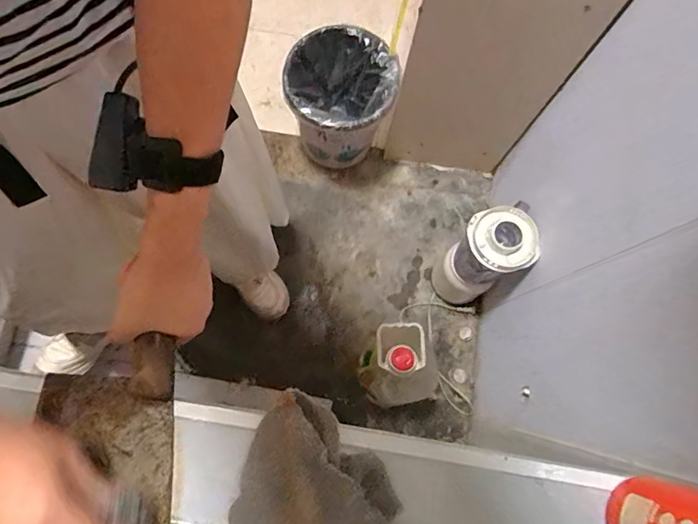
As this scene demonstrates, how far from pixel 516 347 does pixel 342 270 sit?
1.493 ft

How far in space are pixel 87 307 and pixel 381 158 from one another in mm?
826

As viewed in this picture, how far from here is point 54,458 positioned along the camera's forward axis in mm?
303

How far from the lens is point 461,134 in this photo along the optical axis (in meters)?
1.182

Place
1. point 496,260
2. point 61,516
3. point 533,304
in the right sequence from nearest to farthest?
point 61,516 → point 496,260 → point 533,304

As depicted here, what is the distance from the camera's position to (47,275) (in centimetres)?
61.4

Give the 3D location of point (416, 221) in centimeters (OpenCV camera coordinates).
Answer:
(17.7, -10.7, 125.1)

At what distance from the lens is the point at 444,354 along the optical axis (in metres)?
1.154

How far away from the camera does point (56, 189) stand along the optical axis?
497 millimetres

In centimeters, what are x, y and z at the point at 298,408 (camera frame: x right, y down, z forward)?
(-4.1, 11.7, 37.1)

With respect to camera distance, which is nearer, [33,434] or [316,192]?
[33,434]

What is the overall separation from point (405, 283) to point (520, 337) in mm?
296

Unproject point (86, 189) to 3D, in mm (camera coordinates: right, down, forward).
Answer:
(-311, -85, 537)

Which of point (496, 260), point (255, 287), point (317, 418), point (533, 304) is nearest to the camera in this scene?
point (317, 418)

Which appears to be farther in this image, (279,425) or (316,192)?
(316,192)

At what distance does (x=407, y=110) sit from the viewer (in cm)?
125.0

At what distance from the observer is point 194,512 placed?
35.5cm

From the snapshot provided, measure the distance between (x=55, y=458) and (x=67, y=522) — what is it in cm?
4.2

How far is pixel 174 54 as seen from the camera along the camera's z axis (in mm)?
284

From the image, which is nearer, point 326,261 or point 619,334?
point 619,334

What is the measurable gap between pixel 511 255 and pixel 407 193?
43.5 cm

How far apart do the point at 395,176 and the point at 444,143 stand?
15.0 centimetres

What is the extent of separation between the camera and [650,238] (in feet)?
2.306
